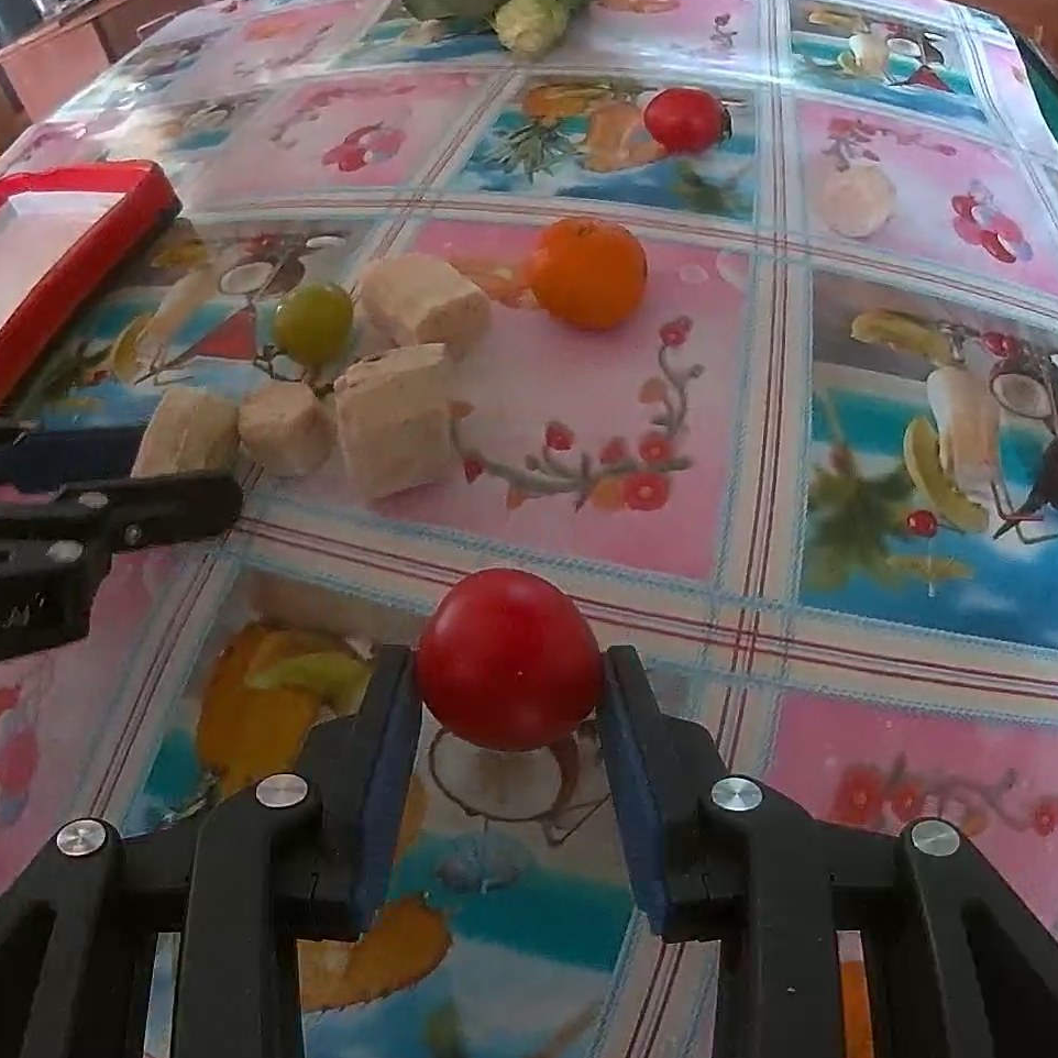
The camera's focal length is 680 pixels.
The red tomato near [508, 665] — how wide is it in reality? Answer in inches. Something like 1.2 in.
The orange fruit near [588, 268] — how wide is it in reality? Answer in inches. Something like 1.4 in.
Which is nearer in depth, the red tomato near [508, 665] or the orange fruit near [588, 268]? Pretty sure it's the red tomato.
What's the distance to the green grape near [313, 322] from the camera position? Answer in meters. Depth: 0.197 m.
